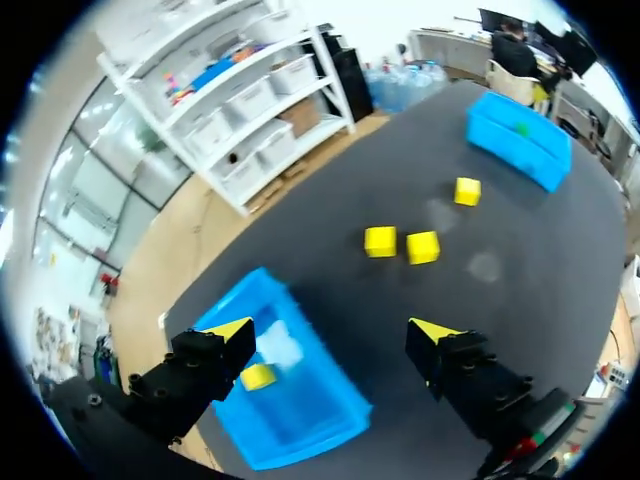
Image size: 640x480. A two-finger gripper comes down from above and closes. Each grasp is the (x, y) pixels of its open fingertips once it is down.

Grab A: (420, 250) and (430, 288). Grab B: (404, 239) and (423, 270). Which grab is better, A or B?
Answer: B

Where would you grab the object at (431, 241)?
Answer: [[401, 254], [440, 248]]

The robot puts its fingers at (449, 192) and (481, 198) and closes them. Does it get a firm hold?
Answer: Yes

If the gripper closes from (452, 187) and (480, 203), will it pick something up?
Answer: Yes

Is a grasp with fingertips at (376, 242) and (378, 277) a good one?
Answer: No

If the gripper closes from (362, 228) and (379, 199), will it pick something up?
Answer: No

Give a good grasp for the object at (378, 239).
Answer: [[362, 246], [402, 244]]

